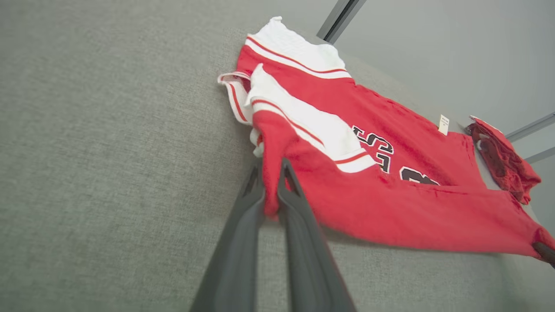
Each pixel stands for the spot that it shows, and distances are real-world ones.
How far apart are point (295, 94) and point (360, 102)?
0.103m

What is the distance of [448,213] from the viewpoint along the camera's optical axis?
249 mm

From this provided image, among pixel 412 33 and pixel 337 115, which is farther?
pixel 412 33

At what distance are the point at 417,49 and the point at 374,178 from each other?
714 mm

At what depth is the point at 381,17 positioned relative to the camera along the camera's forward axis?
2.087 ft

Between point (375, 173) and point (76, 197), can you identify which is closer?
point (76, 197)

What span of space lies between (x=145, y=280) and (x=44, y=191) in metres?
0.082

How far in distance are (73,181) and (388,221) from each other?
253mm

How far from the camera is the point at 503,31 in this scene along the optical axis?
63.9cm

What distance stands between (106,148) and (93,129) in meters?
0.018

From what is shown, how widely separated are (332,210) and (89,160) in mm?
182

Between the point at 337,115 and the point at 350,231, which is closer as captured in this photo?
the point at 350,231

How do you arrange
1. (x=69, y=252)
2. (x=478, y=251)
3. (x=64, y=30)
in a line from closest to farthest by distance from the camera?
(x=69, y=252) < (x=64, y=30) < (x=478, y=251)

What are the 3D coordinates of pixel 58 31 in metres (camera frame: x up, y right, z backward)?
(0.102, -0.194, -0.174)

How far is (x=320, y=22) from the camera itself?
2.153ft

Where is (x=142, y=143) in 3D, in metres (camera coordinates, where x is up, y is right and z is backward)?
(0.003, -0.101, -0.155)

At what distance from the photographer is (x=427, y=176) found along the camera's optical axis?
10.91 inches

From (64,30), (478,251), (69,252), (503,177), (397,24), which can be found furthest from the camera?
(397,24)

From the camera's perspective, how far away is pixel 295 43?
0.997ft

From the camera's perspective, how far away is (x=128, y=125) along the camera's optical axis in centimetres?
15.7

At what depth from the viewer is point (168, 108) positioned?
177 mm

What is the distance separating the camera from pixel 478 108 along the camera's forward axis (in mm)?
900

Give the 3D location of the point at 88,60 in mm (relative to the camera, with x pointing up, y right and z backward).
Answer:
(73, -160, -171)
